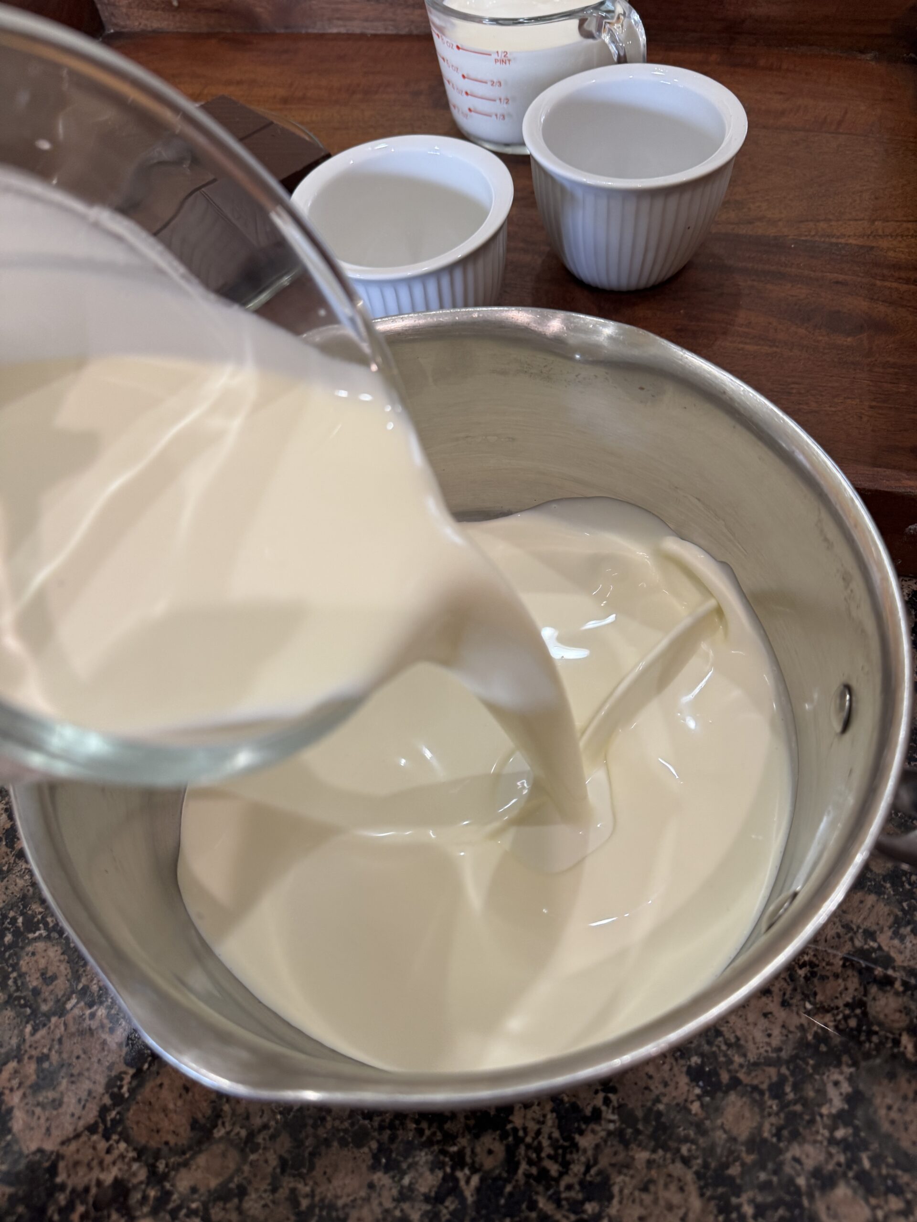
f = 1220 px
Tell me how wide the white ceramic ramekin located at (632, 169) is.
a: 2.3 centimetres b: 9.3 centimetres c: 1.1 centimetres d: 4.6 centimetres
b

